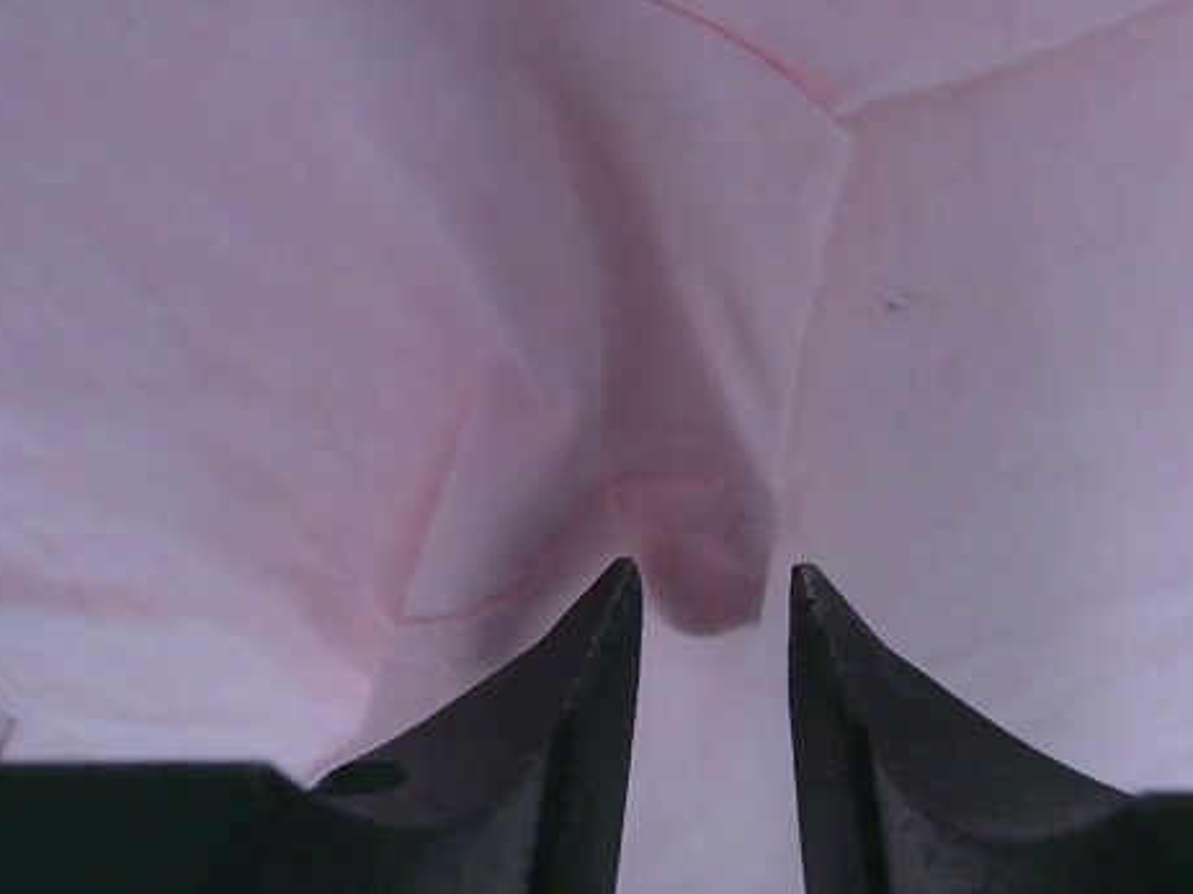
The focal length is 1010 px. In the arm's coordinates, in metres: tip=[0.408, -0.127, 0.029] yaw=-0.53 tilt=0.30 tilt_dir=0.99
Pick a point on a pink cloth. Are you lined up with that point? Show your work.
Pink cloth: pixel (403, 230)
Going straight down, the gripper lands at: (713, 537)
Error right in the image ~ -0.041 m
Error up in the image ~ 0.052 m
Image right, in the arm's axes = (cos(yaw), sin(yaw)) = (cos(-0.53), sin(-0.53)) = (0.863, -0.506)
Image up, in the arm's axes = (-sin(yaw), cos(yaw)) = (0.506, 0.863)
Move = error right * image right + error up * image up = -0.041 * (0.863, -0.506) + 0.052 * (0.506, 0.863) = (-0.009, 0.066) m
New position = tip + move = (0.408, -0.127) + (-0.009, 0.066) = (0.399, -0.061) m
Length of the move = sqrt((-0.009)**2 + 0.066**2) = 0.067 m
Lined up (within 0.02 m)? 0.067 >= 0.02, so no
